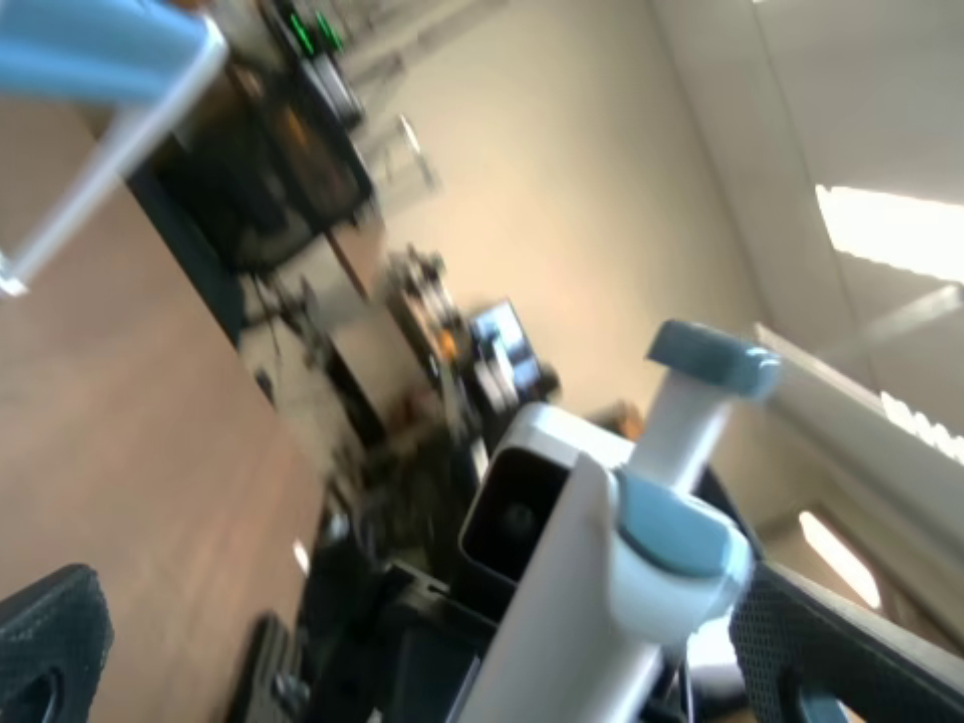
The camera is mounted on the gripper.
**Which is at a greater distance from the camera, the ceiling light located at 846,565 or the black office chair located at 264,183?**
the ceiling light

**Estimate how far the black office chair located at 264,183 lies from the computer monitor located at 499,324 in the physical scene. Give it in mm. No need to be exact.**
2054 millimeters

